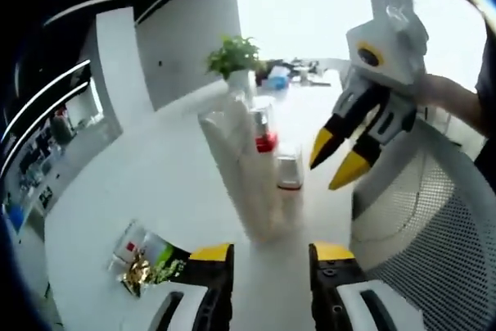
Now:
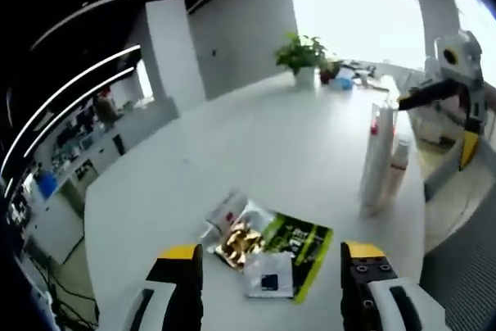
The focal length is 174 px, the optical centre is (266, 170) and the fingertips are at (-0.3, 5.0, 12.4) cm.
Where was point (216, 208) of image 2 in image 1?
[119, 239]
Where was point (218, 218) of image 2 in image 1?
[120, 249]
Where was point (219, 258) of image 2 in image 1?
[125, 286]
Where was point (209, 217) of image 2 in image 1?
[114, 248]
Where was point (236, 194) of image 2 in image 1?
[136, 223]
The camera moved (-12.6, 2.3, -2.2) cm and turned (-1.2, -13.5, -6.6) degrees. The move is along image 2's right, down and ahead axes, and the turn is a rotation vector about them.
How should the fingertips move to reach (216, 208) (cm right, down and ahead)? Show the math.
Same point in image 1: (119, 239)
Lens distortion: too large to triangulate
Depth ≈ 27.9 cm
Right of the camera ≈ -8.3 cm
Down from the camera ≈ 6.3 cm
Offset = (right, down, depth) − fingertips = (-8.3, 6.3, 27.9) − (-0.3, 5.0, 12.4) = (-8.0, 1.3, 15.5) cm
Is that point where the fingertips would close? no
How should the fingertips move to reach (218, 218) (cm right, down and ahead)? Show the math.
Same point in image 1: (120, 249)
Lens distortion: too large to triangulate
Depth ≈ 26.1 cm
Right of the camera ≈ -7.5 cm
Down from the camera ≈ 7.6 cm
Offset = (right, down, depth) − fingertips = (-7.5, 7.6, 26.1) − (-0.3, 5.0, 12.4) = (-7.2, 2.6, 13.7) cm
Is that point where the fingertips would close? no
